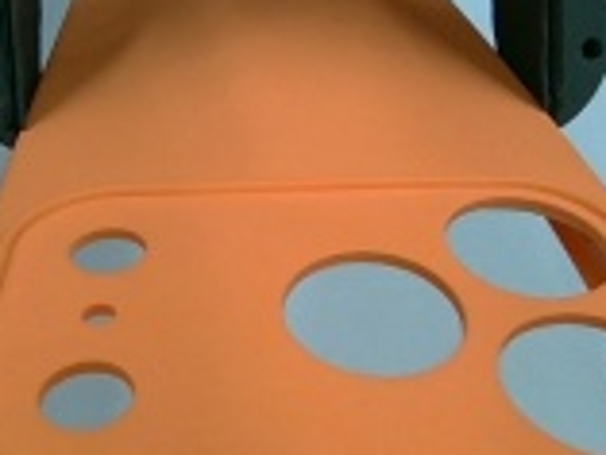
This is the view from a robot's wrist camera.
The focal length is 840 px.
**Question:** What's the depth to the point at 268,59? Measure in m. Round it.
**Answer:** 0.12 meters

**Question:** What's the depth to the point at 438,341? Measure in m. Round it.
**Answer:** 0.24 meters

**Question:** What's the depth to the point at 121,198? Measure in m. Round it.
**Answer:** 0.09 meters

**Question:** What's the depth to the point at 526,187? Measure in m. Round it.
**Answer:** 0.09 meters

